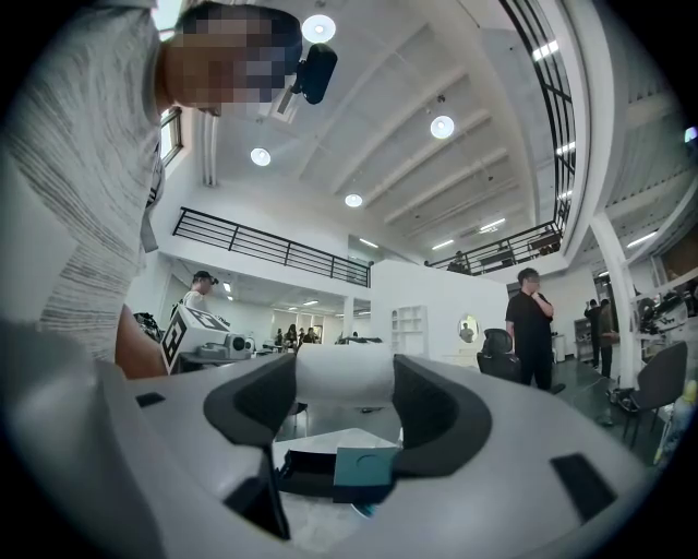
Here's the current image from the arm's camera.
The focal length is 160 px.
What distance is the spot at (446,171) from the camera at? 4.4 m
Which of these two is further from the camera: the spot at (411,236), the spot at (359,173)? The spot at (411,236)
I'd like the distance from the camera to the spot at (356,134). 3.7 m
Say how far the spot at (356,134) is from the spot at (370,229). 3.6 m
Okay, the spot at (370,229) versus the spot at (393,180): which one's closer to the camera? The spot at (393,180)
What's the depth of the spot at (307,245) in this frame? 5.0 m
